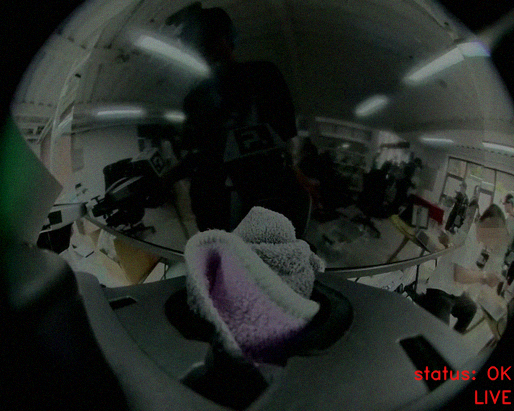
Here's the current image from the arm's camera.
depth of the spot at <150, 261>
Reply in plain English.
490 mm, roughly.
